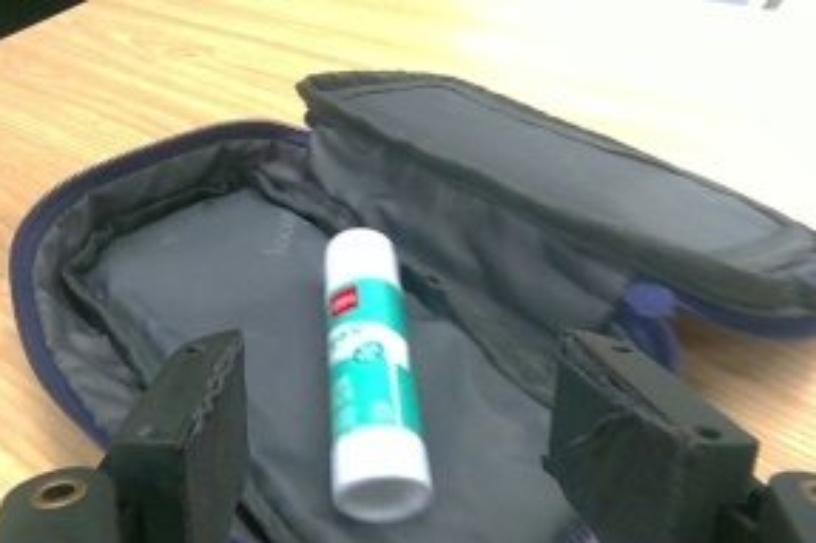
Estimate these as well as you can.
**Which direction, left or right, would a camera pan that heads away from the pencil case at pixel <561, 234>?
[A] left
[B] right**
A

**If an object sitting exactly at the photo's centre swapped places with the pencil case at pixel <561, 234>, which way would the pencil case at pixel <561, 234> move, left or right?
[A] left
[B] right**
A

